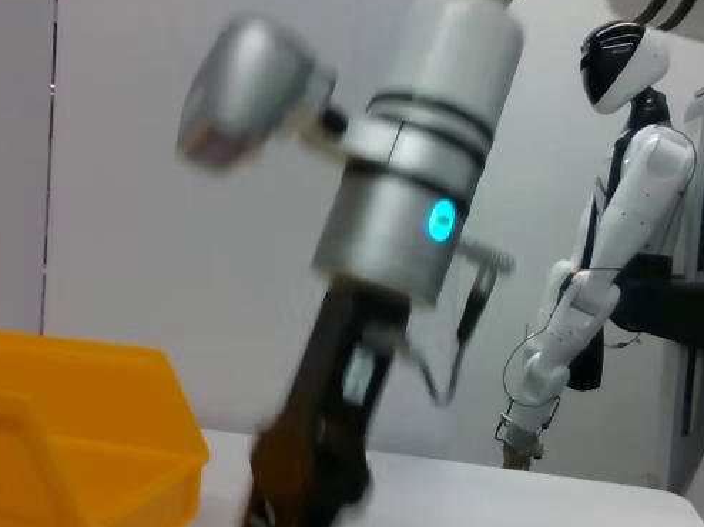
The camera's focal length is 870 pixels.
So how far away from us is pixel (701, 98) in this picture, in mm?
2067 mm.
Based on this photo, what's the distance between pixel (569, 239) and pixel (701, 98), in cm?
64.9 cm.
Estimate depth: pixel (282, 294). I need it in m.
0.824 m.
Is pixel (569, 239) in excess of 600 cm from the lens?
No.
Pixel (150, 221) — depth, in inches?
33.0 in.
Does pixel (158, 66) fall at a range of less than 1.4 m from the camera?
Yes.
